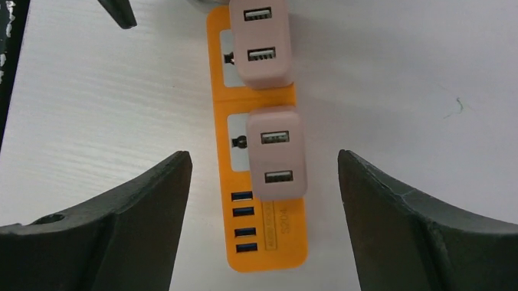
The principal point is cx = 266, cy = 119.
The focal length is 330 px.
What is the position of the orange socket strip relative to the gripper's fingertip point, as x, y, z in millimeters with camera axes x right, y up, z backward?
(9, -44, -46)
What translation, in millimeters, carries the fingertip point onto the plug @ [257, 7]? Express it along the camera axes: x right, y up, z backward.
(-2, 67, 0)
